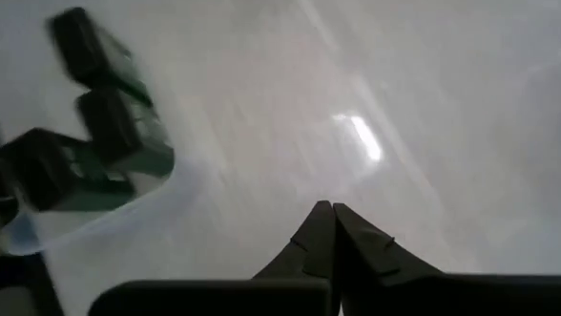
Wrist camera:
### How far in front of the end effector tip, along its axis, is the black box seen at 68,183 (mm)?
103mm.

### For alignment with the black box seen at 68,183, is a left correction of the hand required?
Yes.

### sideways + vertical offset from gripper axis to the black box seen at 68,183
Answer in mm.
Left: 177mm / down: 35mm.

